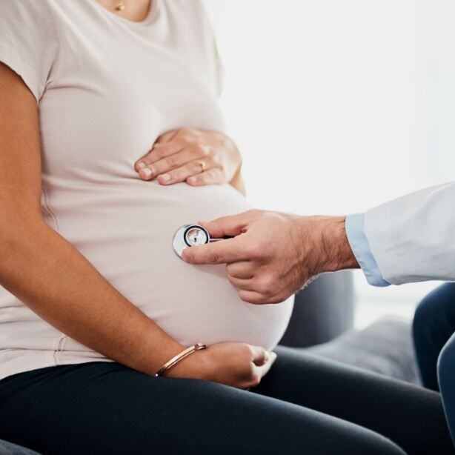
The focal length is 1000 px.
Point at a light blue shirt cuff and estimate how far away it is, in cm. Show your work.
Position in the image: (363, 250)
Edge pixels: (349, 215), (379, 286)
Apparent size = √((379 - 349)² + (286 - 215)²) = 77 px
Physical size ≈ 9.1 cm
Distance = focal length × physical size / apparent size = 1000 × 9.1 / 77 = 118.2 cm
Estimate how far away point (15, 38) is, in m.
1.082
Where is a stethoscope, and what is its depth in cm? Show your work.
Position in the image: (191, 238)
Edge pixels: (173, 242), (229, 237)
Apparent size = √((229 - 173)² + (242 - 237)²) = 56 px
Physical size ≈ 6.7 cm
Distance = focal length × physical size / apparent size = 1000 × 6.7 / 56 = 119.6 cm
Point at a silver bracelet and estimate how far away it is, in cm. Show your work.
Position in the image: (180, 358)
Edge pixels: (154, 375), (204, 343)
Apparent size = √((204 - 154)² + (375 - 343)²) = 59 px
Physical size ≈ 6.7 cm
Distance = focal length × physical size / apparent size = 1000 × 6.7 / 59 = 113.6 cm
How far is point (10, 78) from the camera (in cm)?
107.8
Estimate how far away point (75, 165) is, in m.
1.150
